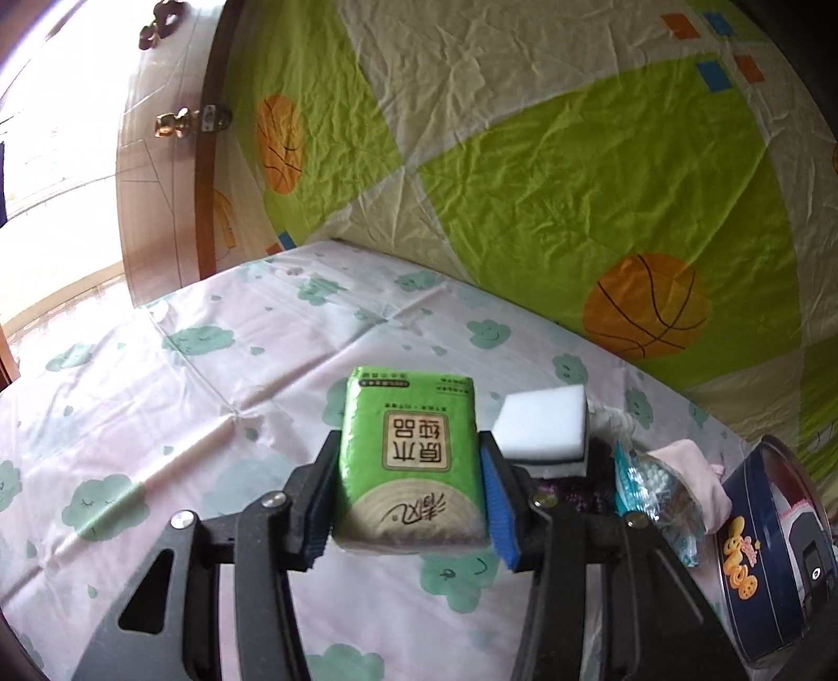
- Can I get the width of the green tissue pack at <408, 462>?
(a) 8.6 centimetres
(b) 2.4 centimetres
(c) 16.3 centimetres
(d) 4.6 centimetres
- d
